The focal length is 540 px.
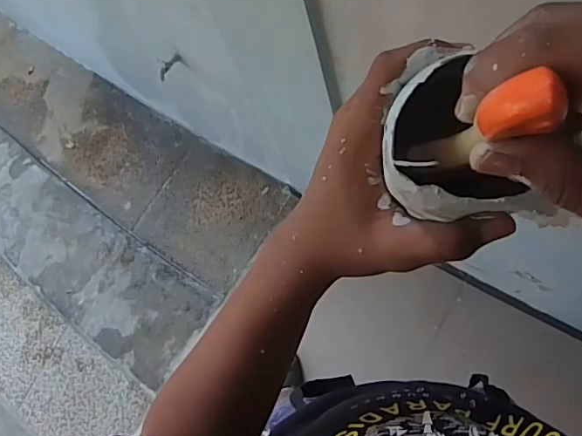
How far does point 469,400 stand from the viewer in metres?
0.408

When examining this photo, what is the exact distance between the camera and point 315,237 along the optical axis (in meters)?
0.309

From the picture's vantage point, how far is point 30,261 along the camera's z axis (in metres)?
1.776

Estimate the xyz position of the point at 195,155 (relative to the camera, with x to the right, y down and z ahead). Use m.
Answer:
(-0.330, -0.209, 1.823)

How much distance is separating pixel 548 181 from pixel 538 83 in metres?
0.037

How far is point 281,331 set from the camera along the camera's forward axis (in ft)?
1.171

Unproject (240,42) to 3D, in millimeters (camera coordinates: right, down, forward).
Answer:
(-99, -323, 961)

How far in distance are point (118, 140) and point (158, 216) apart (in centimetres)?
38.6

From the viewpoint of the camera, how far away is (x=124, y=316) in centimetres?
163.8

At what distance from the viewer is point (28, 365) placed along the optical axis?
1.635 m

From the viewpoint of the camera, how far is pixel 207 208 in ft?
5.661

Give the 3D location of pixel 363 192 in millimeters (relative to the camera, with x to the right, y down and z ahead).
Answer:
(38, -13, 281)

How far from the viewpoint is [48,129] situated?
6.530ft

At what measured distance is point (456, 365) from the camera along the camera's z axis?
128.6 cm
